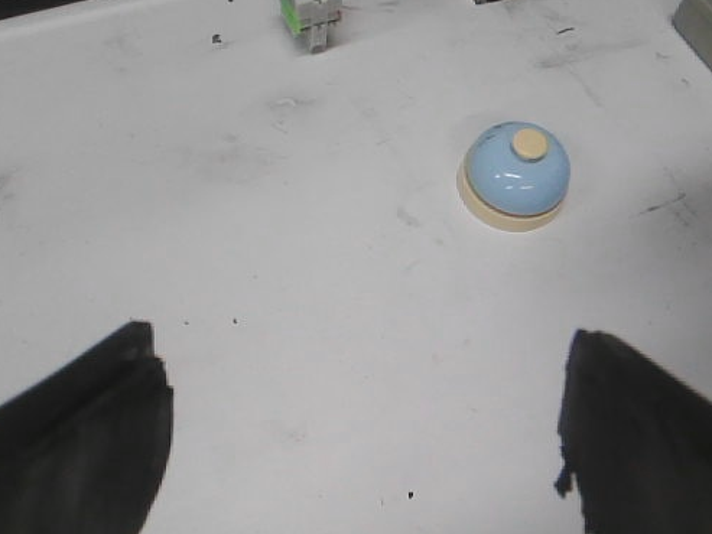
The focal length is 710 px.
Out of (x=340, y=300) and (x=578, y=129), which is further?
(x=578, y=129)

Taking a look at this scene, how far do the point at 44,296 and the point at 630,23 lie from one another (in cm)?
41.0

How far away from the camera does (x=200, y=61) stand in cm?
44.3

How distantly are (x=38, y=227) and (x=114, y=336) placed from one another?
0.314 meters

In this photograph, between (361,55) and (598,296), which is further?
(361,55)

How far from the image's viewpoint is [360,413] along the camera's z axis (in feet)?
1.151

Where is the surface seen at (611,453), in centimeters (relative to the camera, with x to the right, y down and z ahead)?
(3.4, 2.5, 9.7)

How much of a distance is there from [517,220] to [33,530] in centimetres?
34.7

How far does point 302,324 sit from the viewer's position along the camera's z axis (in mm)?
370

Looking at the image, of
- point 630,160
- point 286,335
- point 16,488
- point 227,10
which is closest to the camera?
point 16,488

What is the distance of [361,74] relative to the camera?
446 mm

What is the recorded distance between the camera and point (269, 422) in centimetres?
34.7

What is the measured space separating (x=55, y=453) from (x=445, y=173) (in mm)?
355

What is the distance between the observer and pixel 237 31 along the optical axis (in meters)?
0.456

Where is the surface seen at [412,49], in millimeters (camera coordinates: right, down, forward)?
(37, -143, 458)

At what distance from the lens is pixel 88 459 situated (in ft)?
0.290

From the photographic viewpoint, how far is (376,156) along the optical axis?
419 mm

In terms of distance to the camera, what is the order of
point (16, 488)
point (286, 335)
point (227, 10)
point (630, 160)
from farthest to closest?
point (227, 10) → point (630, 160) → point (286, 335) → point (16, 488)

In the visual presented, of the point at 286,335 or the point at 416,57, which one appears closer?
the point at 286,335

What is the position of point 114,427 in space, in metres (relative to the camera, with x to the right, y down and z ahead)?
(-0.031, 0.021, 0.094)

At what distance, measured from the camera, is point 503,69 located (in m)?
0.456

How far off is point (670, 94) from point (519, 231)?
0.508 feet

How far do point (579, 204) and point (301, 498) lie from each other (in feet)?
0.743
